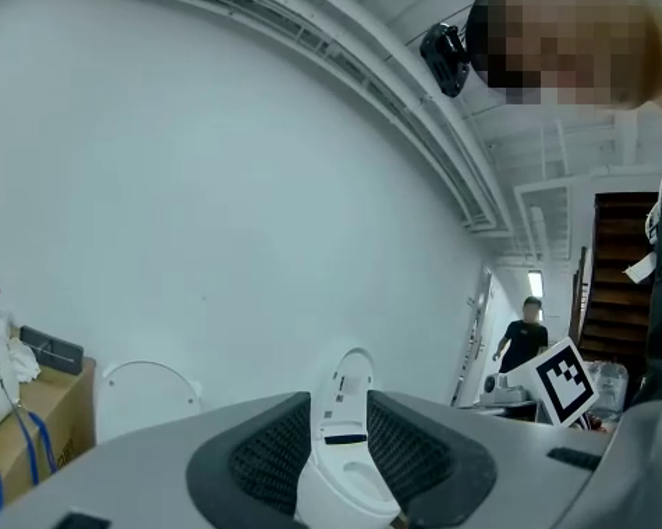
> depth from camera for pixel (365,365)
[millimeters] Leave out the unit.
1212
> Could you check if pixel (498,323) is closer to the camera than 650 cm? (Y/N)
Y
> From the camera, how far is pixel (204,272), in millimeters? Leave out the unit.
852
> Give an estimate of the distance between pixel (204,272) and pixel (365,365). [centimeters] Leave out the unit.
104.6
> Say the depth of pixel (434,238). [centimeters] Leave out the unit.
178.5
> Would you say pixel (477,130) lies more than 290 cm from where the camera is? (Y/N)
N
